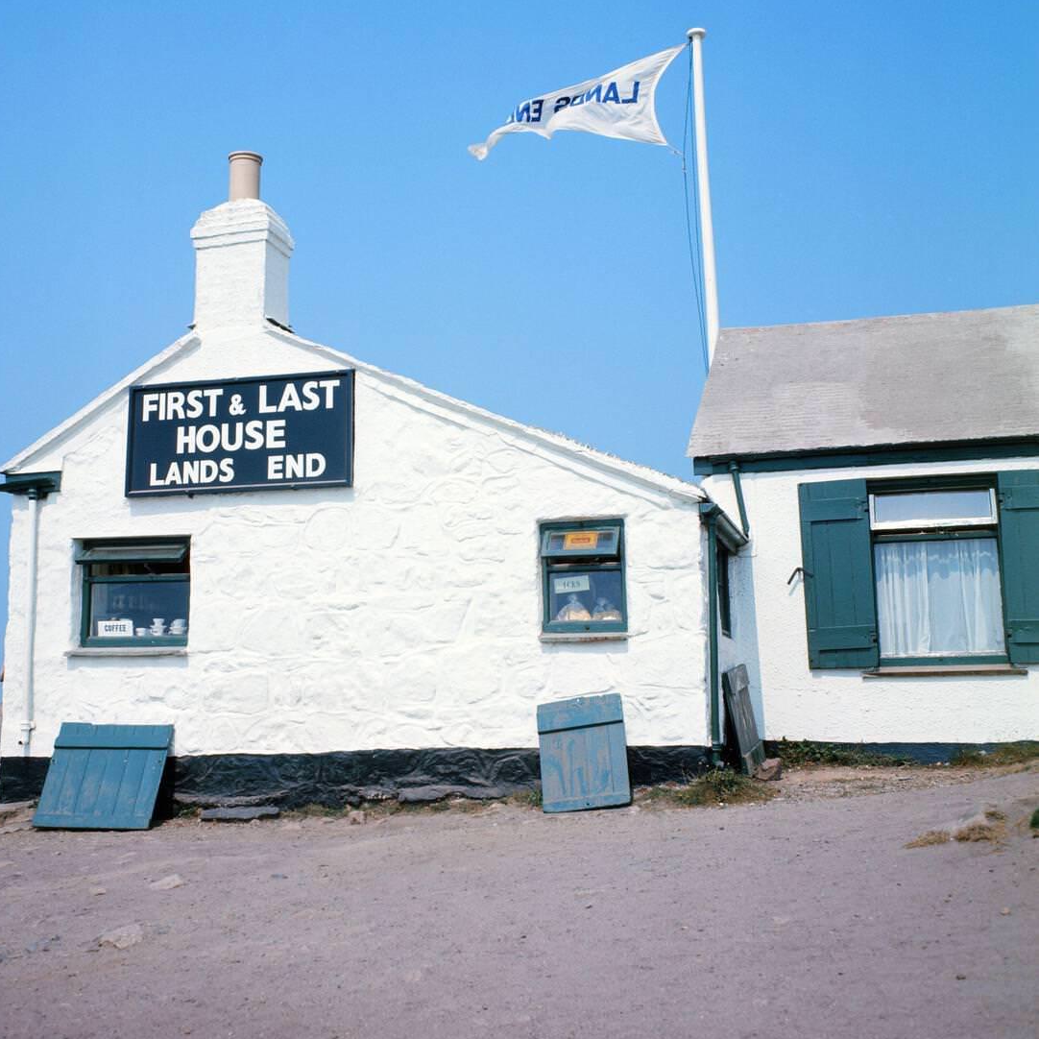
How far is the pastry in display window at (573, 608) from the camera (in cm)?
1292.2
